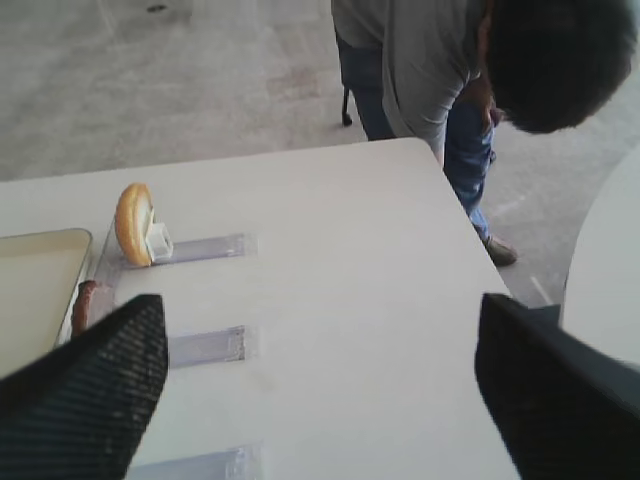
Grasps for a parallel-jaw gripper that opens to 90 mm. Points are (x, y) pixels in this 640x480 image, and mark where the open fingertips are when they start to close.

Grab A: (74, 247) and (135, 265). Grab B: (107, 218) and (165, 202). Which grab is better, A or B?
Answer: B

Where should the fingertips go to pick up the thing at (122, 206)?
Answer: [[103, 218], [165, 219]]

